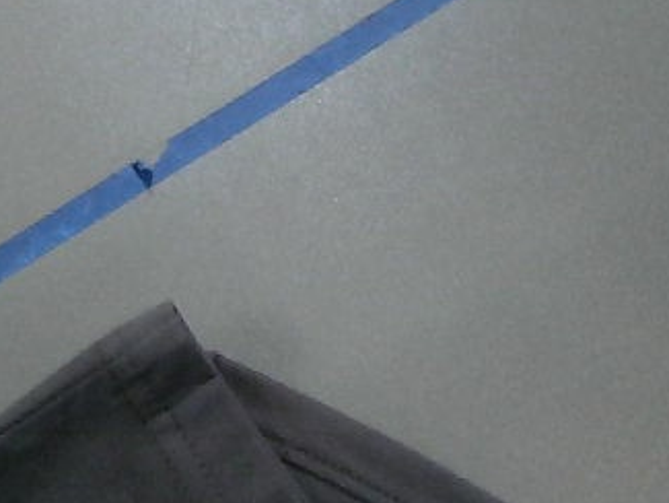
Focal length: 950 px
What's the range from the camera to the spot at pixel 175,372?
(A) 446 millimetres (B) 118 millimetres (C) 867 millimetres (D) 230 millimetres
D
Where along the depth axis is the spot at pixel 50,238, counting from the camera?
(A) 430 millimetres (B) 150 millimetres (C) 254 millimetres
C
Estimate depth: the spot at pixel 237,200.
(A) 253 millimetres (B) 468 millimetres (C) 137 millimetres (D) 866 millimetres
A
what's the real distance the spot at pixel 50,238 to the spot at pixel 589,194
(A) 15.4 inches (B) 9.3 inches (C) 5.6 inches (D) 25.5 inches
C
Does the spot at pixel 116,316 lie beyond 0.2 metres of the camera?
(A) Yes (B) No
A
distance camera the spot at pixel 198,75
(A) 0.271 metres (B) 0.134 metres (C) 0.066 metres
A
